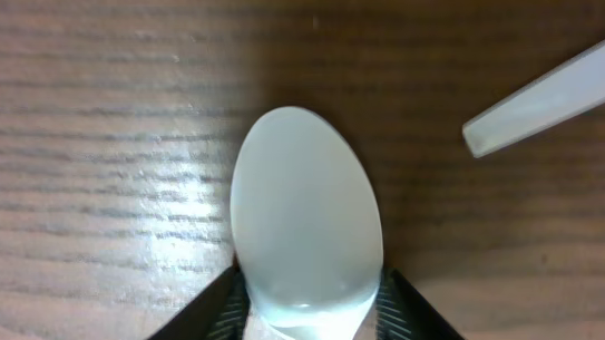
**Question:** Could you tell me how far apart the surface at column 271, row 221 and the surface at column 263, row 188 really are? No need to be exact.
**Answer:** approximately 8 mm

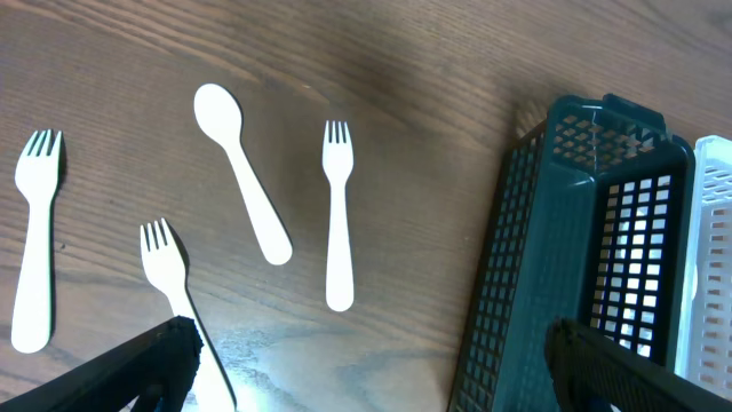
**Question:** Could you tell me how far apart the surface at column 395, row 55 and the surface at column 636, row 208 really are? No need to be exact.
**Answer:** approximately 249 mm

